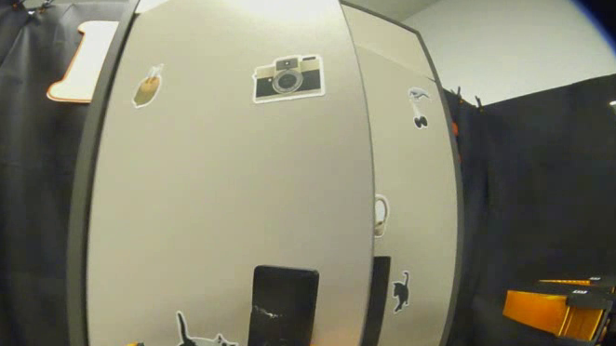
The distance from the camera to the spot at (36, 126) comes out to 17.9 inches.
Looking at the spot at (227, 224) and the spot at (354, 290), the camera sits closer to the spot at (354, 290).
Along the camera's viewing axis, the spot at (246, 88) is 7.9 inches out.
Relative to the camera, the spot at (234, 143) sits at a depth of 7.5 inches.
